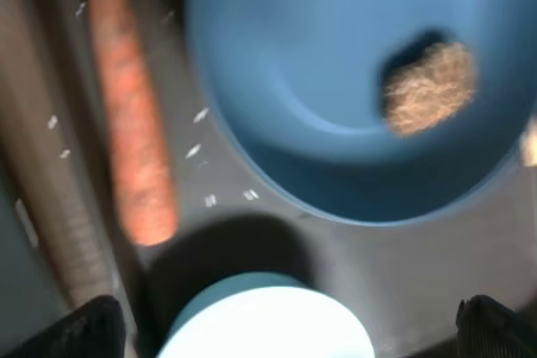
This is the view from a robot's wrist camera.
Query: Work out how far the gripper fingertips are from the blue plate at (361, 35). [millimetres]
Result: The gap is 202 mm.
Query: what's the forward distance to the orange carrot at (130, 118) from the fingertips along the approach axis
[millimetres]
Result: Roughly 130 mm.
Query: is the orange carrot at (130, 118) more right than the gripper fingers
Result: no
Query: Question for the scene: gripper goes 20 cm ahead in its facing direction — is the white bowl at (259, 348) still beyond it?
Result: no
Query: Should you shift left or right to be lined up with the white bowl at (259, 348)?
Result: Pretty sure it's left.
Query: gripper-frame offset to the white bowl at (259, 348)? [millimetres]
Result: You'd move 20 mm left, 148 mm down and 123 mm forward.
